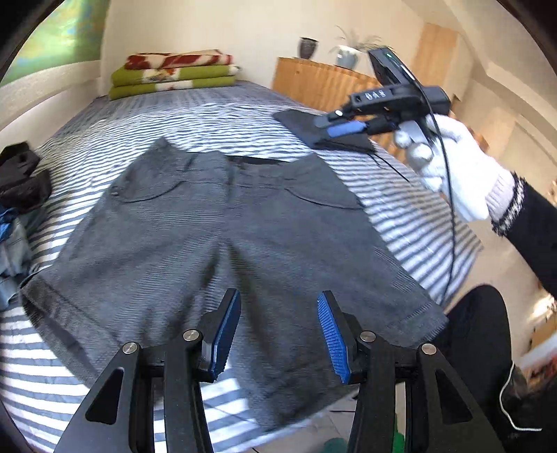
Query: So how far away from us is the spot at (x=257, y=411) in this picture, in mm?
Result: 134 mm
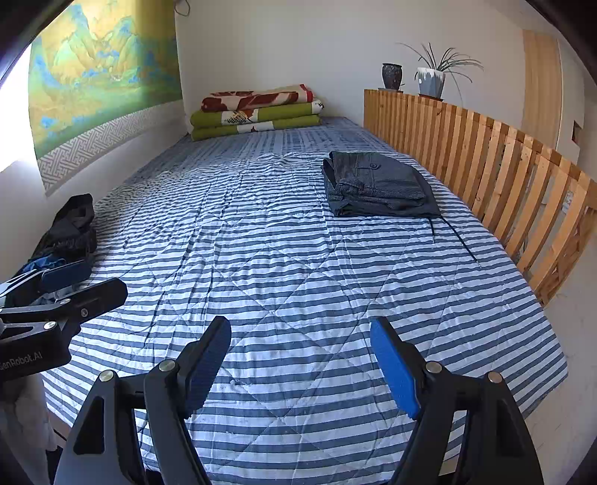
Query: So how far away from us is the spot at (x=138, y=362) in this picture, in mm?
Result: 246 mm
